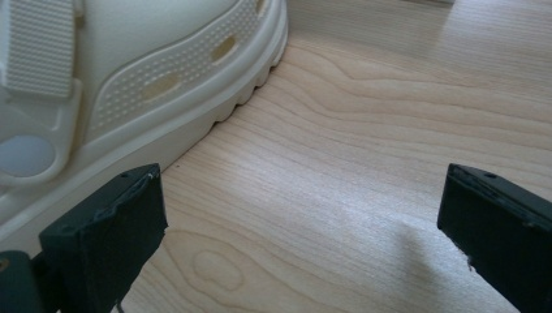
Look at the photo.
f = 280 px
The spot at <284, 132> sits 15.1cm from the camera.
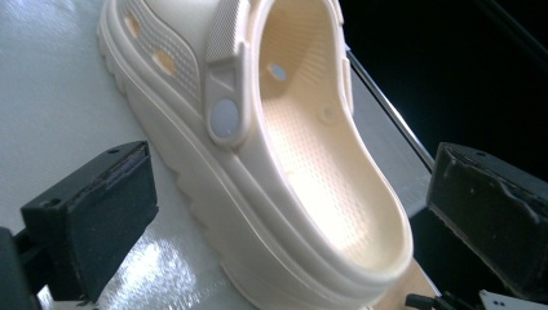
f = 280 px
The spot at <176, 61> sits 13.8cm from the camera.
